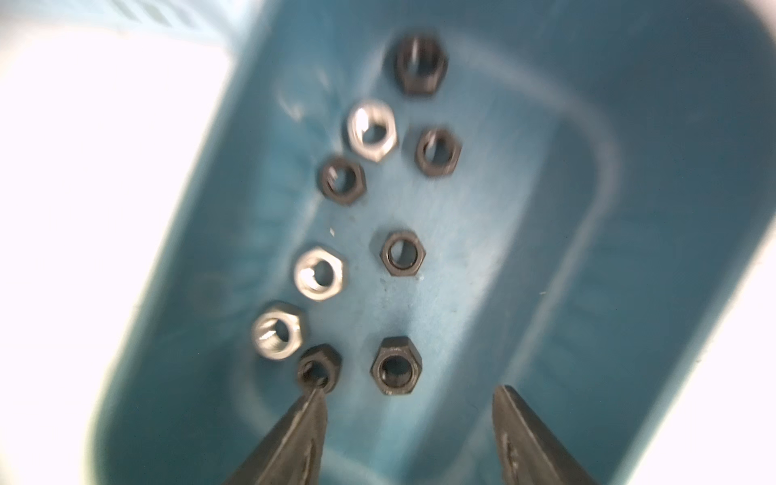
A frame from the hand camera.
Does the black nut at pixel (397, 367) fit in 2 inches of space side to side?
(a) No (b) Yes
(b) Yes
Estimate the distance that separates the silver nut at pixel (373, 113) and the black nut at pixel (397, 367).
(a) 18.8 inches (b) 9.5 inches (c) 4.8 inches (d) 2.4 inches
(c) 4.8 inches
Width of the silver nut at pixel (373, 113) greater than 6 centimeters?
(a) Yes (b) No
(b) No
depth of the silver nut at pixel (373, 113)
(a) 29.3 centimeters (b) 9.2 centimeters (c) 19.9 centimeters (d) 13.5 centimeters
(d) 13.5 centimeters
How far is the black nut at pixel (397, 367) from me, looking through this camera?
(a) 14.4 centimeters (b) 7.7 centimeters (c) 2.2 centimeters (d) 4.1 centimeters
(a) 14.4 centimeters
